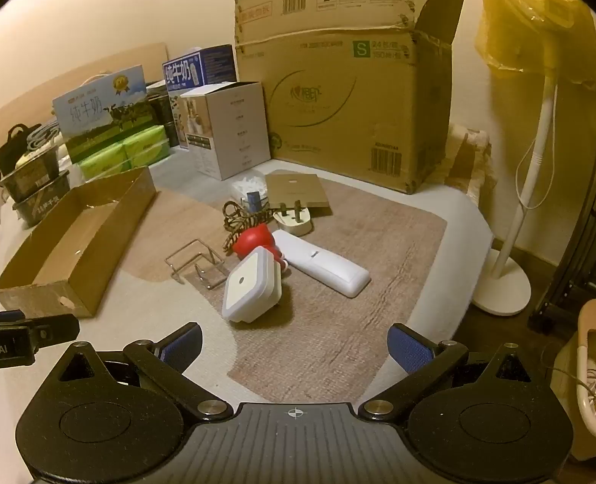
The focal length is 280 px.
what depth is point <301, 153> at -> Estimated at 558 millimeters.
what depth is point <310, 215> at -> Estimated at 423 millimeters.
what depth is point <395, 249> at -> Estimated at 345 millimeters.
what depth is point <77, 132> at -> Estimated at 541 millimeters.
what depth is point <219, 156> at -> Estimated at 522 millimeters.
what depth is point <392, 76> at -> Estimated at 353 millimeters.
